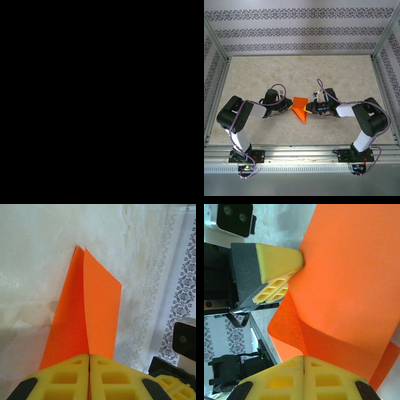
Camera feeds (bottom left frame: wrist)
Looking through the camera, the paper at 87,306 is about 0.118 m away.
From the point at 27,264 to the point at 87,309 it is 0.059 m.
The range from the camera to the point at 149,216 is 0.222 m.
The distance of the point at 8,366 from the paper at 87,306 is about 0.063 m.
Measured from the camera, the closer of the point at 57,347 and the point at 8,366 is the point at 8,366.
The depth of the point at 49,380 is 0.063 m.
